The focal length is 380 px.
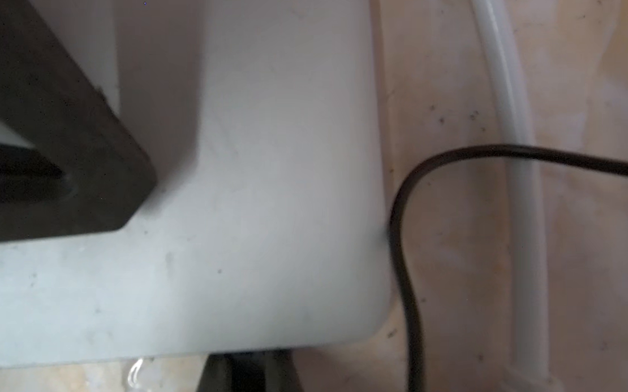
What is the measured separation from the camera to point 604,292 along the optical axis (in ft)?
0.390

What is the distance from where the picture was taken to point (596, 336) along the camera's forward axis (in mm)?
119

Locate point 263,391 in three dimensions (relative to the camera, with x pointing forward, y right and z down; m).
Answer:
(0.096, -0.013, 0.045)

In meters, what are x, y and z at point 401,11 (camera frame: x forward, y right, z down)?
(0.107, 0.023, -0.048)

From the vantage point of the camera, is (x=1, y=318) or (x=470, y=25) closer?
(x=1, y=318)

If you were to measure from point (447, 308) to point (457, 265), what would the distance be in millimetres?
11

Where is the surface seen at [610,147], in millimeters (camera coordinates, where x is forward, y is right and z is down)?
(119, 78, -13)

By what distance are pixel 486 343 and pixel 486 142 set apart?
5.0 cm

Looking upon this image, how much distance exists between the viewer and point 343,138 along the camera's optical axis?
0.092 m

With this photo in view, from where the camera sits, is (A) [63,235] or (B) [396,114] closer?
(A) [63,235]

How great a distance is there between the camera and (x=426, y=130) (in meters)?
0.109

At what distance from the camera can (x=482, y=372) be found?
11.3 centimetres

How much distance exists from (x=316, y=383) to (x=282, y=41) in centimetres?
8.2

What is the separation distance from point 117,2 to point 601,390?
0.155m

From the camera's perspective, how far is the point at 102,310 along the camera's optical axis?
0.084 meters

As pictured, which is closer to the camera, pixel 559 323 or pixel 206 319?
pixel 206 319

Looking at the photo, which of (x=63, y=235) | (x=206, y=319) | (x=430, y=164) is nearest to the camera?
(x=63, y=235)

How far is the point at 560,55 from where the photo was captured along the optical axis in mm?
116

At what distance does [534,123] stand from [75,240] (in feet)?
0.404

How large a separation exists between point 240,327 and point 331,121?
50 millimetres

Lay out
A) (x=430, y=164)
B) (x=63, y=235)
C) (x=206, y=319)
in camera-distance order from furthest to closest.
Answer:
(x=430, y=164)
(x=206, y=319)
(x=63, y=235)

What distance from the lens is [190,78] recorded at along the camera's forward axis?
0.282ft

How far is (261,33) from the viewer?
0.290 feet
